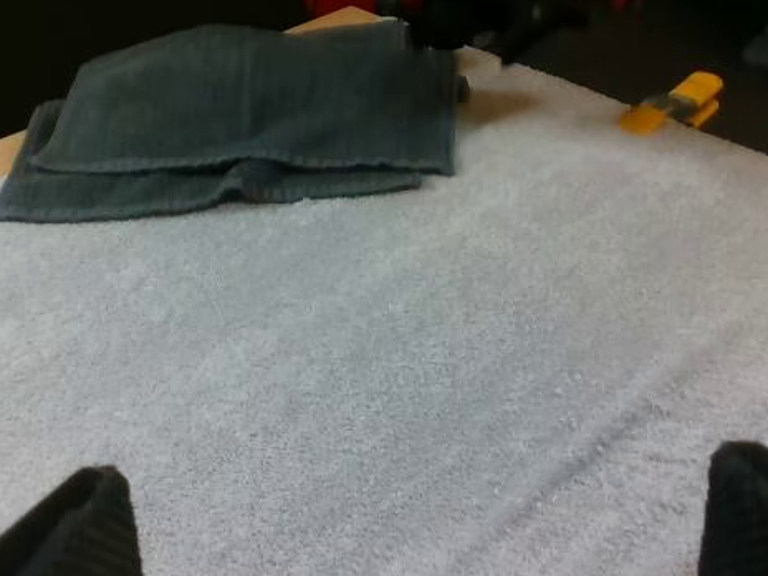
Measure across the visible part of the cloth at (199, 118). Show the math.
True span ≈ 30.9 cm
Endpoints: (28, 136), (456, 93)
Span in pixels = √((456 - 28)² + (136 - 93)²) = 430 px
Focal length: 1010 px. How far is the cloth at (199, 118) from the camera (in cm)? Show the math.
Distance = focal length × true span / span in pixels = 1010 × 30.9 / 430 = 72.6 cm
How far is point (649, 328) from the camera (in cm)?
55.3
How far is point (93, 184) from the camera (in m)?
0.670
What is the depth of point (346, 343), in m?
0.548
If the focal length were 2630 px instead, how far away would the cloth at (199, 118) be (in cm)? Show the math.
Distance = focal length × true span / span in pixels = 2630 × 30.9 / 430 = 189.0 cm
